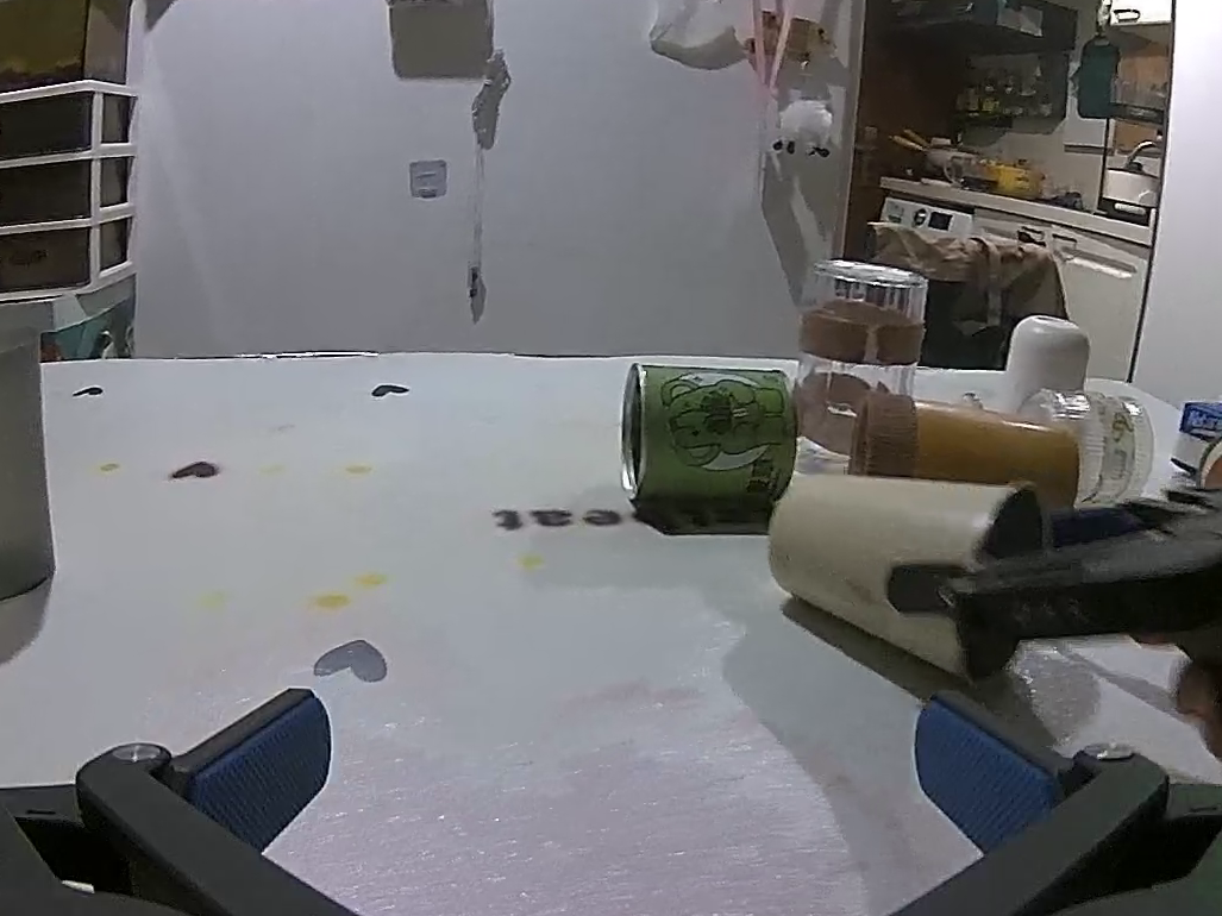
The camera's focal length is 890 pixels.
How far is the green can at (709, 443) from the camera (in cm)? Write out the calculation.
True size ≈ 7.2 cm
Endpoints: (709, 504), (710, 367)
Size in the image = √((710 - 709)² + (504 - 367)²) = 137 px
Distance = focal length · true size / size in the image = 890 · 7.2 / 137 = 46.8 cm
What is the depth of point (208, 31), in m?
1.092
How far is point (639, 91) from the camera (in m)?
1.252
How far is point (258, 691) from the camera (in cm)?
29.7
